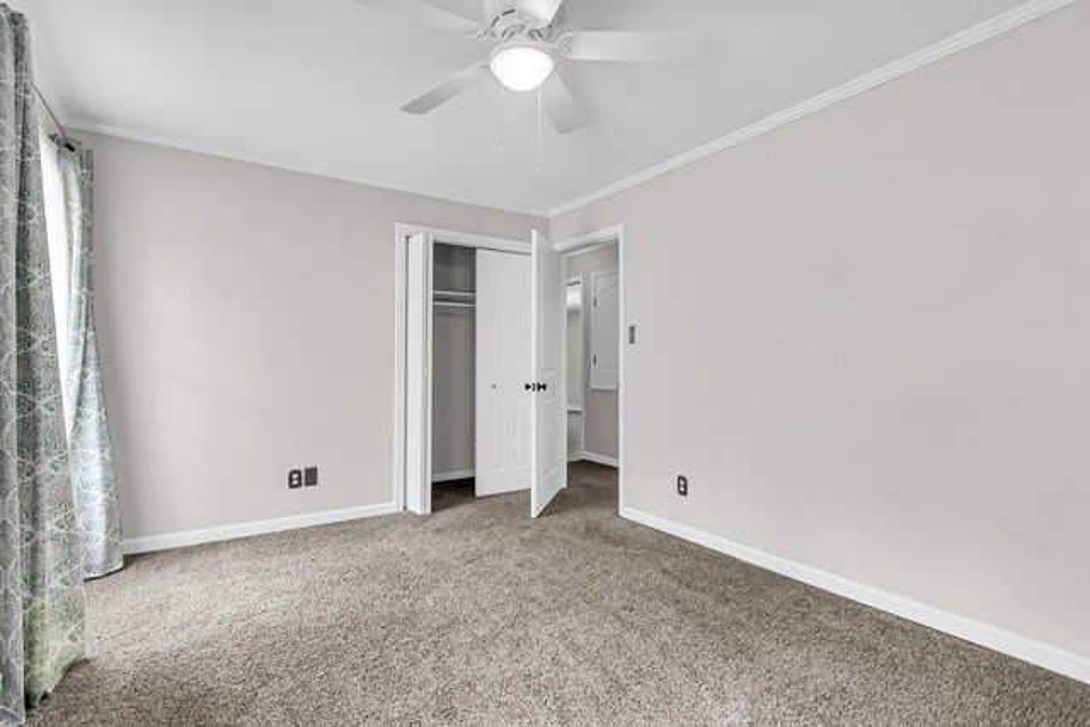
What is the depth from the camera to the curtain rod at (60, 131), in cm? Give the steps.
Opposite edges: (34, 89), (76, 151)
True span across the view ~ 37.9 cm
Span in pixels = sqrt((76 - 34)**2 + (151 - 89)**2) = 75 px
Focal length ~ 540 px
Distance = focal length * true span / span in pixels = 540 * 37.9 / 75 = 272.9 cm
